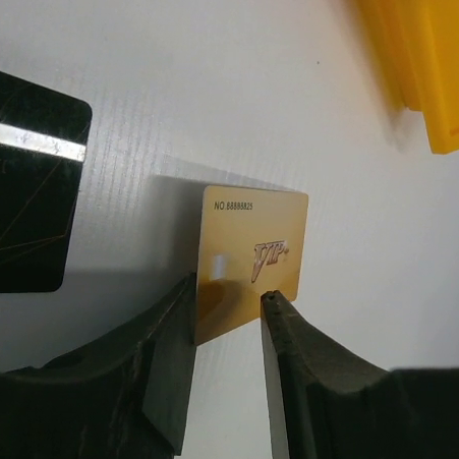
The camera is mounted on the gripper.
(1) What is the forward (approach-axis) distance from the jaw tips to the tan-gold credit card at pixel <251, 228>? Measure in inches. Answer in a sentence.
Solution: The forward offset of the tan-gold credit card at pixel <251, 228> from the gripper's fingertips along the gripper's axis is 1.1 in.
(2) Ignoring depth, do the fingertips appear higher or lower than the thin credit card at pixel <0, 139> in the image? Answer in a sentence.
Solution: In the image, the fingertips appear lower than the thin credit card at pixel <0, 139>.
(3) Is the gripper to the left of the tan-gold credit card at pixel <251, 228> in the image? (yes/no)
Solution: Yes
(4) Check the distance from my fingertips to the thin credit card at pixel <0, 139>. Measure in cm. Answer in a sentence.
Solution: From the fingertips, the distance to the thin credit card at pixel <0, 139> comes to 8.7 cm.
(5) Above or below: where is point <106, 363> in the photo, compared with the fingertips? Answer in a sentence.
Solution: In the photo, point <106, 363> is below the fingertips.
